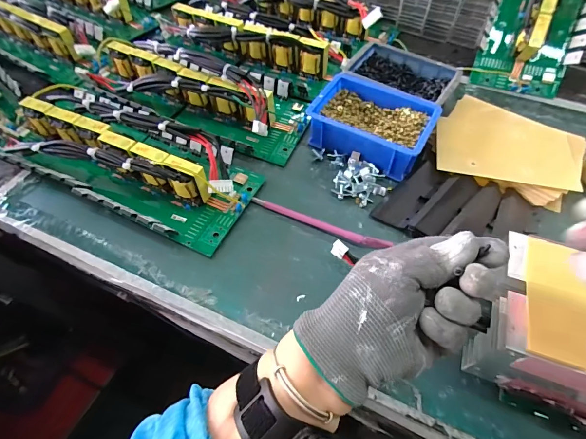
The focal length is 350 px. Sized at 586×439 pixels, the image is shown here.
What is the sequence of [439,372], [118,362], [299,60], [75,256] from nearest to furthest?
1. [439,372]
2. [75,256]
3. [299,60]
4. [118,362]

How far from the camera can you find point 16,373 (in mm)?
726

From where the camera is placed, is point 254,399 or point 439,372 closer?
point 254,399

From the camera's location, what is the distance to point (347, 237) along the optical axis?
0.379 meters

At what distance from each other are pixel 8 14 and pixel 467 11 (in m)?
0.748

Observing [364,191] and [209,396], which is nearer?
[209,396]

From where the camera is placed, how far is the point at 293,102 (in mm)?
512

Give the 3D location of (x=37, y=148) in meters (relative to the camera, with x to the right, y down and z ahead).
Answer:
(-0.306, -0.085, 0.415)

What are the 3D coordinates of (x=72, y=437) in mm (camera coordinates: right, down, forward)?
(-491, 487, 774)

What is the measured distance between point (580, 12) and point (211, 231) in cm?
60.1

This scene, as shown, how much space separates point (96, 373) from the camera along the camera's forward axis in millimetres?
771

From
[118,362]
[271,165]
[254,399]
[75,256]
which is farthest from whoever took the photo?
[118,362]

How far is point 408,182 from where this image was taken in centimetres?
42.4

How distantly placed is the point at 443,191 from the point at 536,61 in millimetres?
310

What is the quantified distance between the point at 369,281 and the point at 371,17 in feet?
1.516

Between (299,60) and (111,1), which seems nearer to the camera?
(299,60)

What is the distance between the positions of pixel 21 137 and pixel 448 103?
1.995ft

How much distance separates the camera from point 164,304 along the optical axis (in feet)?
1.168

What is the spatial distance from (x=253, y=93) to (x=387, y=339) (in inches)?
13.25

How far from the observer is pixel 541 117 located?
495mm

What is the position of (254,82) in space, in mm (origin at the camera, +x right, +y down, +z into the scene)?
(-49, -172, 435)

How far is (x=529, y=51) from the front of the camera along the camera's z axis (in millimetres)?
488

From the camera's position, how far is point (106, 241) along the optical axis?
1.310 feet
